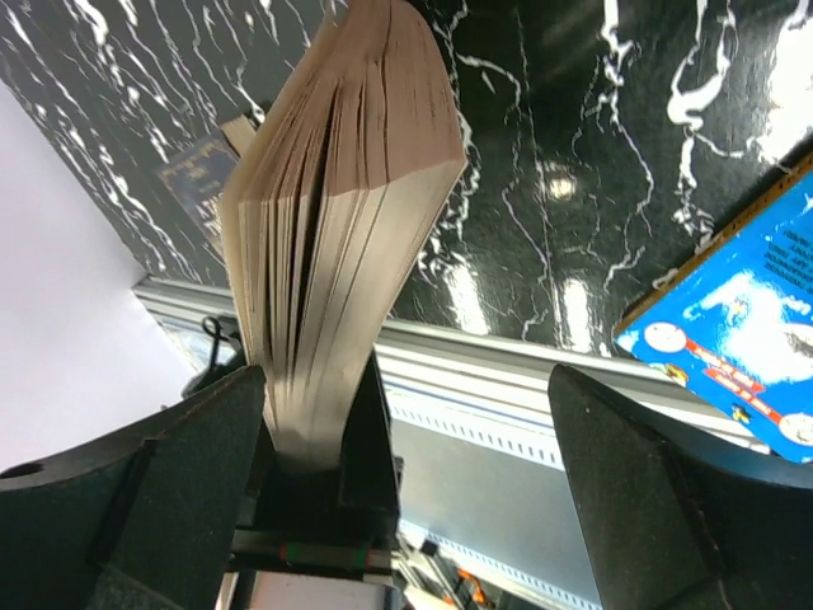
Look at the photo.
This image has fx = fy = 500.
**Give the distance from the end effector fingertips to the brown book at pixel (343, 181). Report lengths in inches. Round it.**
Distance from the claw tips to the brown book at pixel (343, 181) is estimated at 2 in.

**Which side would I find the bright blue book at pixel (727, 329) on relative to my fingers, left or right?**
In this image, the bright blue book at pixel (727, 329) sits on the gripper's right.

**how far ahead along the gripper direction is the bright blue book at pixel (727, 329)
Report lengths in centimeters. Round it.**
The fingertips would draw level with the bright blue book at pixel (727, 329) after a forward move of 8 cm.

